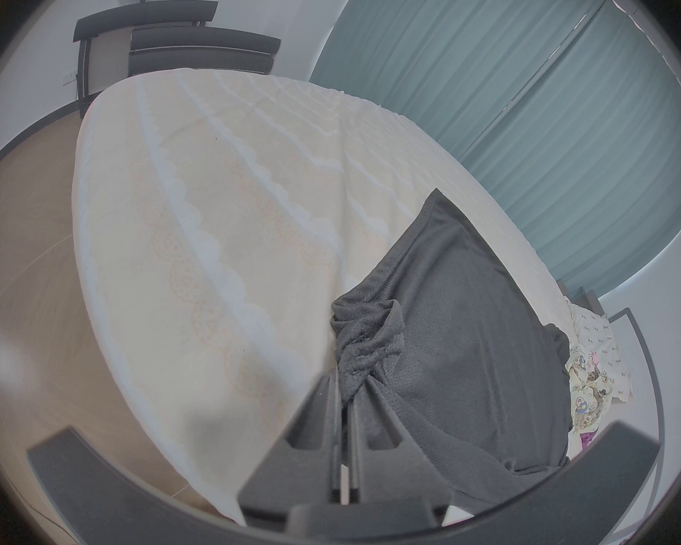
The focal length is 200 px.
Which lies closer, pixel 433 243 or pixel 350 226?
pixel 350 226

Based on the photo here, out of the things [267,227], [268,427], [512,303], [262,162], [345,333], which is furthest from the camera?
[512,303]

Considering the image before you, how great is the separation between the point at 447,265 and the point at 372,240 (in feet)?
0.34

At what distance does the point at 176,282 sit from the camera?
8.9 centimetres

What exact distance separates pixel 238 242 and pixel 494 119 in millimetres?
1713

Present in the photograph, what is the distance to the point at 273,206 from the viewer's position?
14.7cm

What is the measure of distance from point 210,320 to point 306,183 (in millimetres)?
148

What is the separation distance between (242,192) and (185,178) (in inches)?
1.93

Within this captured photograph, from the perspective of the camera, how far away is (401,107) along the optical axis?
125.3 centimetres

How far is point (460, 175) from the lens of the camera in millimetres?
687

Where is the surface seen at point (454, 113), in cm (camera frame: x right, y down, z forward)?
(82.3, -115.3, 105.3)

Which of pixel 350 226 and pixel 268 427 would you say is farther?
pixel 350 226

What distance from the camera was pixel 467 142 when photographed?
1.10 m

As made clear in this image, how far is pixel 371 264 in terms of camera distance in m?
0.16

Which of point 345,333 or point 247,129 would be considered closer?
point 345,333

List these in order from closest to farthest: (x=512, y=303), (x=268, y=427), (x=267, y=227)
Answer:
1. (x=268, y=427)
2. (x=267, y=227)
3. (x=512, y=303)

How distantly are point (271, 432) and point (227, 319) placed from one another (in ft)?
0.20

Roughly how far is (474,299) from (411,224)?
119 mm

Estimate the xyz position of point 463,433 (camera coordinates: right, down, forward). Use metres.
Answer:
(0.090, 0.120, 0.105)

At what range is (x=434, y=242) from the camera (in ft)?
0.71

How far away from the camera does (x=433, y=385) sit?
11.9 centimetres

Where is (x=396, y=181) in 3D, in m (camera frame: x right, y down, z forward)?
(0.087, -0.141, 0.283)

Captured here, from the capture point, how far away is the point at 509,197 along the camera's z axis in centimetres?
110.1
